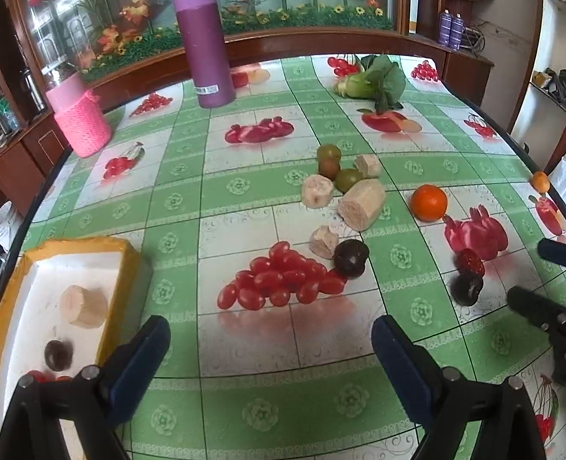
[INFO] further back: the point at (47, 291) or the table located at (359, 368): the point at (47, 291)
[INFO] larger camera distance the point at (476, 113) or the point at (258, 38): the point at (258, 38)
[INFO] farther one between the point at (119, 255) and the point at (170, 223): the point at (170, 223)
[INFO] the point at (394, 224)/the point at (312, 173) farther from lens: the point at (312, 173)
